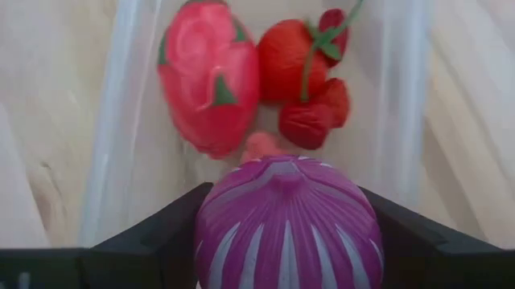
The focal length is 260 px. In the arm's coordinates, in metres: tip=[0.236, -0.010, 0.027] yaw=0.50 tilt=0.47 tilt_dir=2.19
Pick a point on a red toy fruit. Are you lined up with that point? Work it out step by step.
Red toy fruit: pixel (304, 117)
Spot straight below the gripper: (280, 190)
Error right in the picture ≈ 0.012 m
Error up in the picture ≈ 0.032 m
Picture right, in the arm's axes = (cos(yaw), sin(yaw)) = (cos(0.50), sin(0.50)) = (0.878, 0.479)
Picture up, in the arm's axes = (-sin(yaw), cos(yaw)) = (-0.479, 0.878)
Move = error right × picture right + error up × picture up = 0.012 × (0.878, 0.479) + 0.032 × (-0.479, 0.878) = (-0.005, 0.034) m
Target = tip + move = (0.236, -0.010) + (-0.005, 0.034) = (0.231, 0.024) m
Length of the move = √((-0.005)² + 0.034²) = 0.034 m
Lined up (within 0.02 m)? 0.034 ≥ 0.02, so no
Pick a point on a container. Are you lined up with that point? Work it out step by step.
Container: pixel (149, 167)
Spot straight below the gripper: (280, 190)
Error right in the picture ≈ -0.075 m
Error up in the picture ≈ 0.011 m
Picture right, in the arm's axes = (cos(yaw), sin(yaw)) = (cos(0.50), sin(0.50)) = (0.878, 0.479)
Picture up, in the arm's axes = (-sin(yaw), cos(yaw)) = (-0.479, 0.878)
Move = error right × picture right + error up × picture up = -0.075 × (0.878, 0.479) + 0.011 × (-0.479, 0.878) = (-0.071, -0.026) m
Target = tip + move = (0.236, -0.010) + (-0.071, -0.026) = (0.165, -0.036) m
Length of the move = √((-0.071)² + (-0.026)²) = 0.076 m
Lined up (within 0.02 m)? 0.076 ≥ 0.02, so no
